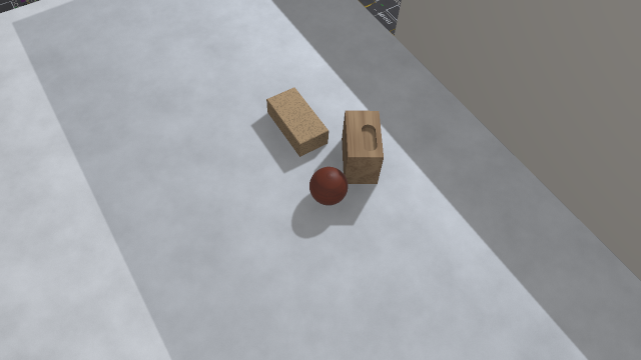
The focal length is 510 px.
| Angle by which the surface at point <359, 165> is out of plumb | 0° |
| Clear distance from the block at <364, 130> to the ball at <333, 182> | 4 mm |
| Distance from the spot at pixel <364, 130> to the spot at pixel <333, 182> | 76 mm |
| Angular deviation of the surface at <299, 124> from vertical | 90° |
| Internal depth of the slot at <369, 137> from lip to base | 6 mm |
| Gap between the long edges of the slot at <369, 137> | 16 mm |
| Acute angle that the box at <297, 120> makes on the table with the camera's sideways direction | 58° |
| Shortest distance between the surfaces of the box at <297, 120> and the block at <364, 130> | 17 mm |
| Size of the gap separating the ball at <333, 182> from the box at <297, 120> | 42 mm |
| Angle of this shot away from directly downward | 33° |
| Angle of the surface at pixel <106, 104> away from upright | 90° |
